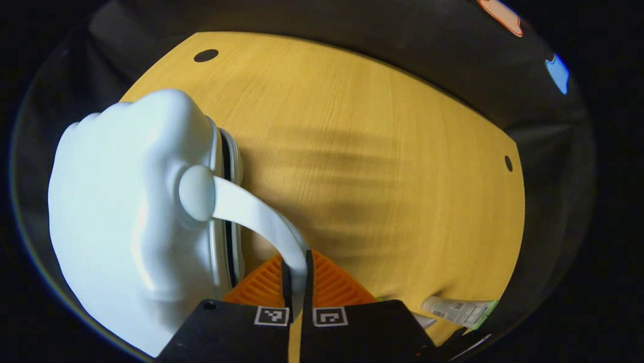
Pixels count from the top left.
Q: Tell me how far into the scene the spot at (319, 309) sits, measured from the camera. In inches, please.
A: From where the picture was taken, the spot at (319, 309) is about 2.7 inches away.
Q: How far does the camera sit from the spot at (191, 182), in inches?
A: Measured from the camera, the spot at (191, 182) is 4.0 inches away.
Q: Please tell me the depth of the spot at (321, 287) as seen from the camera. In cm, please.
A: The spot at (321, 287) has a depth from the camera of 9.5 centimetres.
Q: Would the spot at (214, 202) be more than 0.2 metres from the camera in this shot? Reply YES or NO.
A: NO
